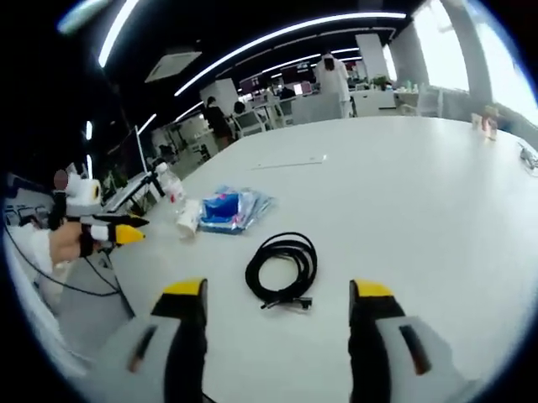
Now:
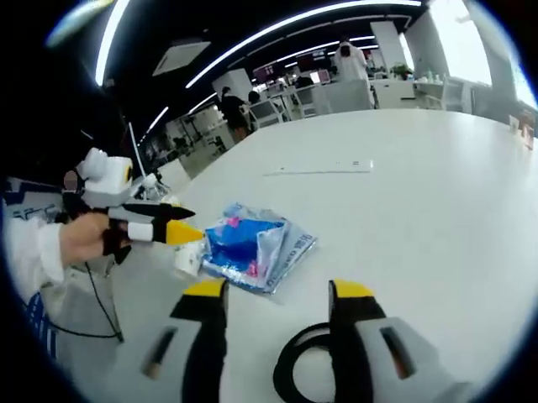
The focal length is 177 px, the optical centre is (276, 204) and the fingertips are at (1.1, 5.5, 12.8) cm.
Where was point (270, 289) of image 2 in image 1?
[245, 227]
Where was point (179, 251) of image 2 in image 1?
[183, 214]
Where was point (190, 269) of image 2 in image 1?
[191, 225]
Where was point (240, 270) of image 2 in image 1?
[226, 222]
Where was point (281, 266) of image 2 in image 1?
[253, 215]
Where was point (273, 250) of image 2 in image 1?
[249, 206]
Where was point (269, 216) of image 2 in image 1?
[247, 191]
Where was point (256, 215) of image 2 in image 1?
[238, 191]
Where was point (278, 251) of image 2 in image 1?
[252, 207]
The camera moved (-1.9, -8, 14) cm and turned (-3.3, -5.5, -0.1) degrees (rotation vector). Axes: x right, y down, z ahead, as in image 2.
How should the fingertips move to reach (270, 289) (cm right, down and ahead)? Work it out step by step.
In image 1: (245, 227)
Lens distortion: too large to triangulate
Depth ~ 19.6 cm
Right of the camera ~ -0.7 cm
Down from the camera ~ 10.3 cm
From the fingertips = (right, down, depth) - fingertips = (-0.7, 10.3, 19.6) - (1.1, 5.5, 12.8) = (-1.8, 4.8, 6.8) cm
Between the fingers? no
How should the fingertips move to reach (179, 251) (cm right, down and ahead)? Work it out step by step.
In image 1: (183, 214)
Lens distortion: too large to triangulate
Depth ~ 25.8 cm
Right of the camera ~ -16.3 cm
Down from the camera ~ 8.0 cm
From the fingertips = (right, down, depth) - fingertips = (-16.3, 8.0, 25.8) - (1.1, 5.5, 12.8) = (-17.4, 2.5, 13.0) cm
Between the fingers? no
